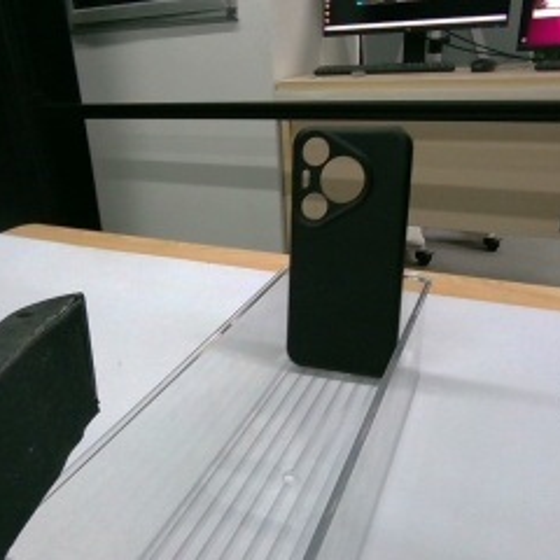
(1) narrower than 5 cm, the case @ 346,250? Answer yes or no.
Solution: No
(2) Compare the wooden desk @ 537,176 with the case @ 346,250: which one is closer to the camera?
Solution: The case
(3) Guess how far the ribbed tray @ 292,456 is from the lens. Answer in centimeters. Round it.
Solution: Around 28 cm
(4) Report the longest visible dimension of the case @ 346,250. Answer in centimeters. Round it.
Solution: Around 16 cm
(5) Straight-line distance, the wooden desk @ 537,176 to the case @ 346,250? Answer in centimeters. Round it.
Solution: Around 122 cm
